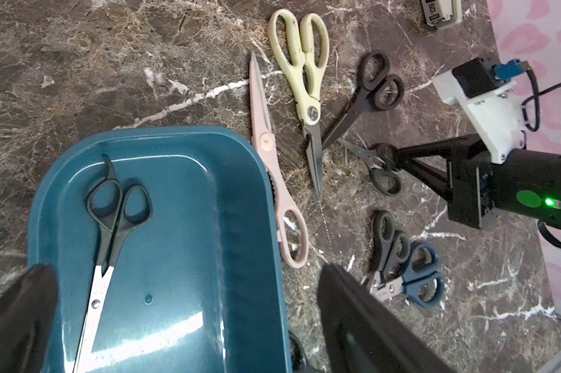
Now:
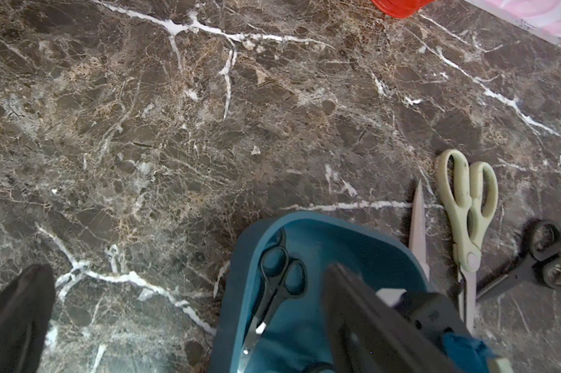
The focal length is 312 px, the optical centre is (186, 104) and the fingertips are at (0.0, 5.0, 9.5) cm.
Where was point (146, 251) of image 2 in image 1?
out of view
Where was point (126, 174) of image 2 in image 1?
out of view
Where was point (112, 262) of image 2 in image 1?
out of view
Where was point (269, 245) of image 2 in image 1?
[94, 183]
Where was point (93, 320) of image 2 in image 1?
out of view
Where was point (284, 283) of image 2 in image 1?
[124, 216]
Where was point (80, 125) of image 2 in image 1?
out of view
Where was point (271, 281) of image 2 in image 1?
[107, 220]
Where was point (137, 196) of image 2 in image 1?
out of view
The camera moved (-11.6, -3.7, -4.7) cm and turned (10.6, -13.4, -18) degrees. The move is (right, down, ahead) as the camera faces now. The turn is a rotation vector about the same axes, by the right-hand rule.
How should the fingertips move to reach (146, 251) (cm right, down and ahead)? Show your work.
Match in image 1: out of view, so can't triangulate
Depth ≈ 26.5 cm
Right of the camera ≈ -3.4 cm
Down from the camera ≈ 11.7 cm
Offset = (right, down, depth) - fingertips = (-3.4, 11.7, 26.5) - (0.0, 5.0, 9.5) = (-3.4, 6.7, 17.0) cm
Between the fingers? no
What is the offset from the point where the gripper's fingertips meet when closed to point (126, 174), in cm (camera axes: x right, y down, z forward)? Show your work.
Match in image 1: out of view, so can't triangulate
Depth ≈ 27.5 cm
Right of the camera ≈ -5.3 cm
Down from the camera ≈ 5.8 cm
Offset = (right, down, depth) - fingertips = (-5.3, 5.8, 27.5) - (0.0, 5.0, 9.5) = (-5.3, 0.8, 18.0) cm
Between the fingers? no
